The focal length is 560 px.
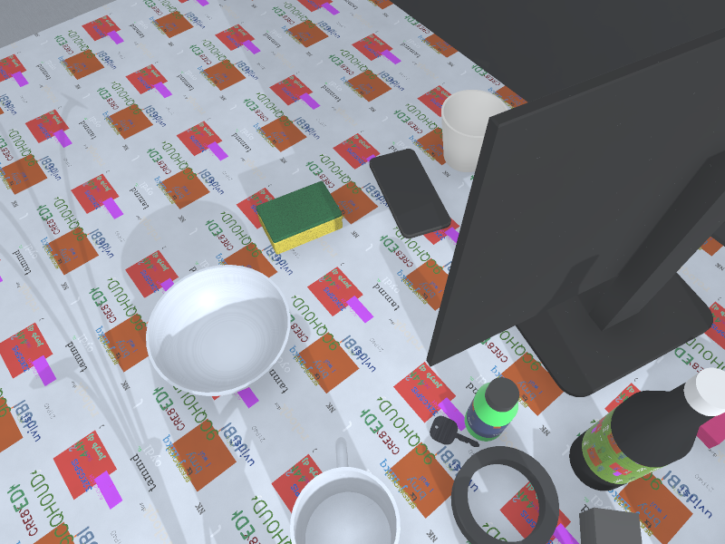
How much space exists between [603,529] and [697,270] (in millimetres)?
368

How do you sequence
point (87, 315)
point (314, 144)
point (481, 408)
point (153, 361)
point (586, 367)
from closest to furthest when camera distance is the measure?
point (481, 408) < point (153, 361) < point (586, 367) < point (87, 315) < point (314, 144)

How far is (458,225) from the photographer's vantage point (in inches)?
29.27

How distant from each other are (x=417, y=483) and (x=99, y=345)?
398 millimetres

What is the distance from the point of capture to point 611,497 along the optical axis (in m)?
0.569

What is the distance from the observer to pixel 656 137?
360 mm

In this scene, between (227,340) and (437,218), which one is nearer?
(227,340)

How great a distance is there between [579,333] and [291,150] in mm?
464

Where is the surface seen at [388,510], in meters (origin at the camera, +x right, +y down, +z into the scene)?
(0.024, 0.219, 0.513)

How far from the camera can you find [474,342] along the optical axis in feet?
1.771

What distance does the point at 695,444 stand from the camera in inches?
23.46

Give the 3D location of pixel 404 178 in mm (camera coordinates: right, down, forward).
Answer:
(59, -131, 775)

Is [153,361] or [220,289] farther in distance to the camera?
[220,289]

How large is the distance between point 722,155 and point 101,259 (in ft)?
2.241

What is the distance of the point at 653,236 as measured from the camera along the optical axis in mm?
518

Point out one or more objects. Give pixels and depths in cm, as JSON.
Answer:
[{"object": "key", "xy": [448, 432], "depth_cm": 59.9}, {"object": "sponge", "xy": [299, 217], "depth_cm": 70.9}, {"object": "bottle", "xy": [492, 409], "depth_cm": 53.1}, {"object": "cup", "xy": [468, 121], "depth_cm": 79.4}]

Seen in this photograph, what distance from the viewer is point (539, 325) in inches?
25.87

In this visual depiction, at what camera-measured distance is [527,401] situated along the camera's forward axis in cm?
62.0
